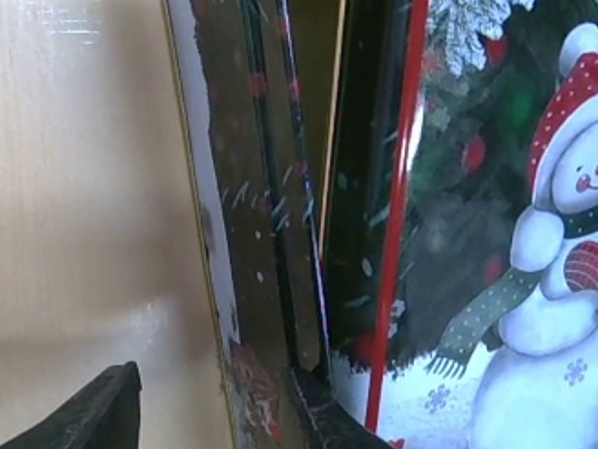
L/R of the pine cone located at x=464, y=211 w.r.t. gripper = Can't see any pine cone
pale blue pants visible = False
